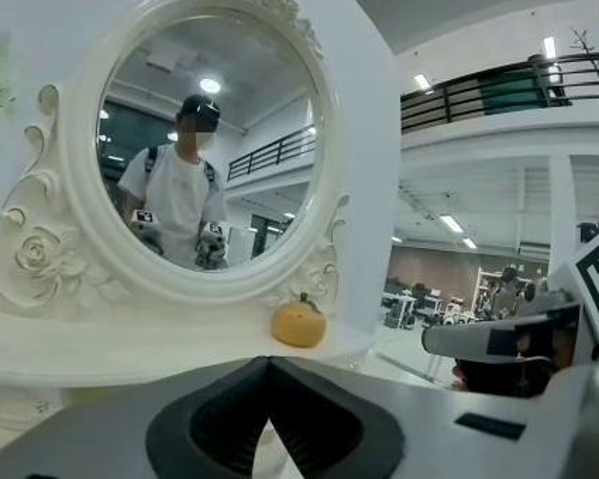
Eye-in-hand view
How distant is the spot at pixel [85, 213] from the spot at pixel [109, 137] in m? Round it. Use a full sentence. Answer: A straight line from the spot at pixel [109, 137] to the spot at pixel [85, 213] would be 0.13 m long.
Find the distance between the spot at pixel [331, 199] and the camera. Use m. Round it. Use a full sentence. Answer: From the lens, the spot at pixel [331, 199] is about 0.49 m away.
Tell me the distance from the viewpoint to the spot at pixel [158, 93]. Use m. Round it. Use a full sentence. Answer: Seen from the camera, the spot at pixel [158, 93] lies at a depth of 0.28 m.
